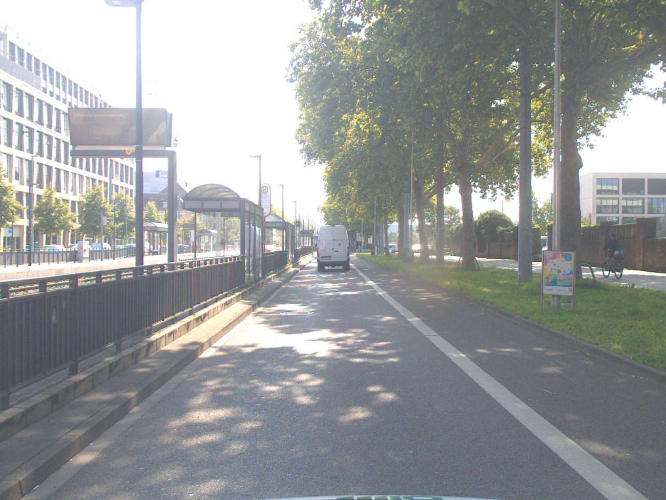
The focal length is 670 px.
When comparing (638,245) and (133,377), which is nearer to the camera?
(133,377)

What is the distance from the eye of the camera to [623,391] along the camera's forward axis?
22.8ft

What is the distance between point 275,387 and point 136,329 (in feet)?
7.84

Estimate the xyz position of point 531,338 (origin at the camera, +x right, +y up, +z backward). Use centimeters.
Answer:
(324, -137, -1088)

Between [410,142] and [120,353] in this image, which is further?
[410,142]

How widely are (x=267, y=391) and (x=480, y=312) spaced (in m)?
8.29

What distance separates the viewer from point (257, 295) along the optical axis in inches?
773

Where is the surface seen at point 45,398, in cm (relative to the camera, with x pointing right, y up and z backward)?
(-241, -118, -572)

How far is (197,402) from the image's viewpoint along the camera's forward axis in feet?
22.1

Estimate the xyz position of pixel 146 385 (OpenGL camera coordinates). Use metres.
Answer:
(-1.95, -1.34, -7.09)

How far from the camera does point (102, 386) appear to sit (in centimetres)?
697

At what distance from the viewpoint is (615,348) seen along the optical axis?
888 centimetres

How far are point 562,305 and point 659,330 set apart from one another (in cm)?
407

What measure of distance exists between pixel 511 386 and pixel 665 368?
6.61ft

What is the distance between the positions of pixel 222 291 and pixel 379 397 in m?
9.56

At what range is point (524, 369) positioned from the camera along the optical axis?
8.19 meters

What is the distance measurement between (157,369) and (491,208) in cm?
6156

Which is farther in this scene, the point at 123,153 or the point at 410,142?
the point at 410,142

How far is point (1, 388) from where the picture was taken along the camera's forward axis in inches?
205

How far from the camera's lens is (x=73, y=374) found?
6.64m

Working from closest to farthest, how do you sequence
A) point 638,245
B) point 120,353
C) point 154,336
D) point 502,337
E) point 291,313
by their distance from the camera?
point 120,353 < point 154,336 < point 502,337 < point 291,313 < point 638,245

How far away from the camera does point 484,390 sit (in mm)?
7148

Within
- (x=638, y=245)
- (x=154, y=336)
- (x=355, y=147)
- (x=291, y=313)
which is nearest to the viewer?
(x=154, y=336)
